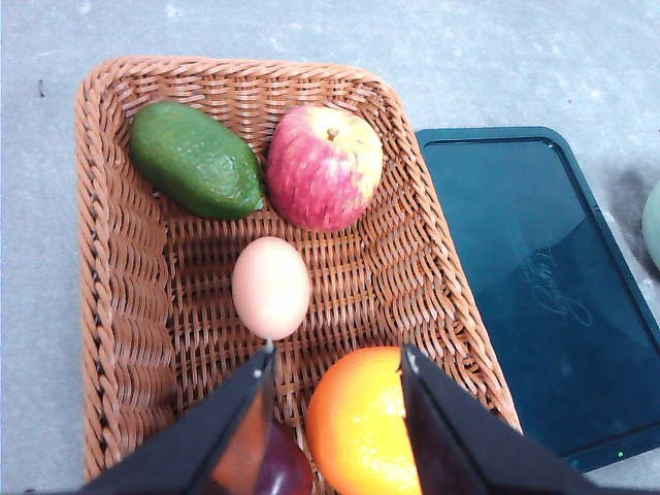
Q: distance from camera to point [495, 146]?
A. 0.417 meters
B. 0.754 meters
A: A
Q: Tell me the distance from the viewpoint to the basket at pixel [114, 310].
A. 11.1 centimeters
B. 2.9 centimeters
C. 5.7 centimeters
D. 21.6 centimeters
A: D
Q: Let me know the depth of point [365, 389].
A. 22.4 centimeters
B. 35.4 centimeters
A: A
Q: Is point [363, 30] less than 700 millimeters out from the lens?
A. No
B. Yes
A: B
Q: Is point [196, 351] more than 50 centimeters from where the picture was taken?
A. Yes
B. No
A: B
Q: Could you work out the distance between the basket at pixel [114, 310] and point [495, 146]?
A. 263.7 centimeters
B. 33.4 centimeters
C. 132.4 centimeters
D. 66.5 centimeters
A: B
